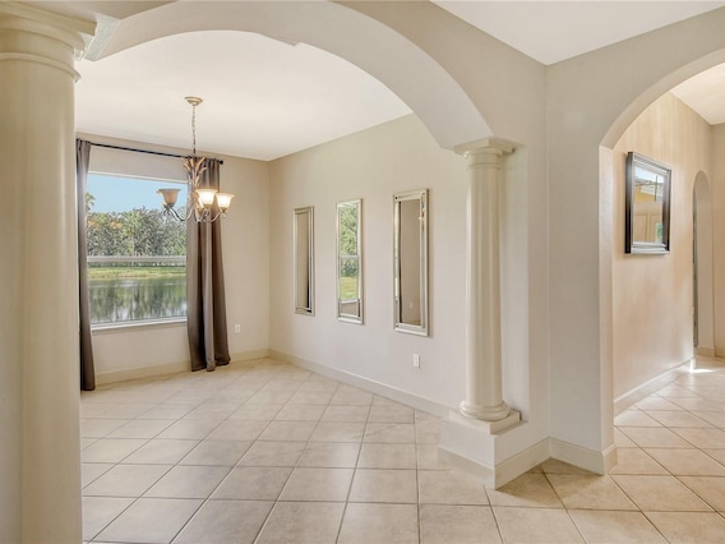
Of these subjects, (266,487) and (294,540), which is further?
(266,487)

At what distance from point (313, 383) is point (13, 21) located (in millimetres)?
4002

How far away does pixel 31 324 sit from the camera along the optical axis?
1.32 m

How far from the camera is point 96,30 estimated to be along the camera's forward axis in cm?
150

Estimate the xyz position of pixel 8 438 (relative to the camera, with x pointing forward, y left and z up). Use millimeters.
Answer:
(1314, 1068, -503)

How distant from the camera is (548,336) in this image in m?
2.90

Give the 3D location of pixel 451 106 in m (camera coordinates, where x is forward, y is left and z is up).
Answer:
(2.57, -0.54, 1.00)

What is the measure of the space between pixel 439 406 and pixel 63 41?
344 cm

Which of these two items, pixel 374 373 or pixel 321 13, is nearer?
pixel 321 13

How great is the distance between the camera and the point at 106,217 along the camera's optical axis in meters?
4.98

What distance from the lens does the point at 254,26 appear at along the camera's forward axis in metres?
2.02

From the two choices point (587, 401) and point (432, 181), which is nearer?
point (587, 401)

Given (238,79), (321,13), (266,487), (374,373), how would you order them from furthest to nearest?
1. (374,373)
2. (238,79)
3. (266,487)
4. (321,13)

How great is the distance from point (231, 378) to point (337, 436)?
2.14m

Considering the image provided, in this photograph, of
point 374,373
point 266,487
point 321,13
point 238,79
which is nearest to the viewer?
point 321,13

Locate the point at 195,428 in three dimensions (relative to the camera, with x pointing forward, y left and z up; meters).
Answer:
(3.54, 1.37, -1.28)

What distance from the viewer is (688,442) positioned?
122 inches

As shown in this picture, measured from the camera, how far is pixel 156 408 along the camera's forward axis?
4.04 m

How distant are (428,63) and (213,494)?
8.99 feet

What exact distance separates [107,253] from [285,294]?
211 cm

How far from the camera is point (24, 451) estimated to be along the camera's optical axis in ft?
4.32

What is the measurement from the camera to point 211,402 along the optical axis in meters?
4.17

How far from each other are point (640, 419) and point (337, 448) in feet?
8.42
